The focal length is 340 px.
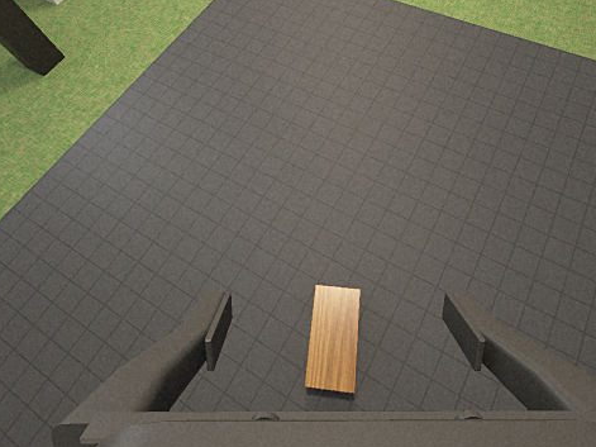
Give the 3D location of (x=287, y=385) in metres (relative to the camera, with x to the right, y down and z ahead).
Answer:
(-0.011, 0.177, 0.393)

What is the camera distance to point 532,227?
0.421 meters

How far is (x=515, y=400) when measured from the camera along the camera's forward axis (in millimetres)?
362

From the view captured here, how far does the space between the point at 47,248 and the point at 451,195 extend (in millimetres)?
551

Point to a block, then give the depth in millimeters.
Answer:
[333, 339], 376 millimeters

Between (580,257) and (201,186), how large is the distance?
0.494m

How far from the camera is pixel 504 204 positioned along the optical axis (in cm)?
43.5

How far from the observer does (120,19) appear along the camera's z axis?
1.710 m

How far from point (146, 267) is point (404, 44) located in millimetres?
524

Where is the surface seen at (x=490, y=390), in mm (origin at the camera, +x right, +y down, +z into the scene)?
(203, 175, 368)

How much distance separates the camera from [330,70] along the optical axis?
545 millimetres

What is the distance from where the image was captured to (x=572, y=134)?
1.501 feet

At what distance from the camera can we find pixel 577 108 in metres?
0.471

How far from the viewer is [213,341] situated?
0.096 metres
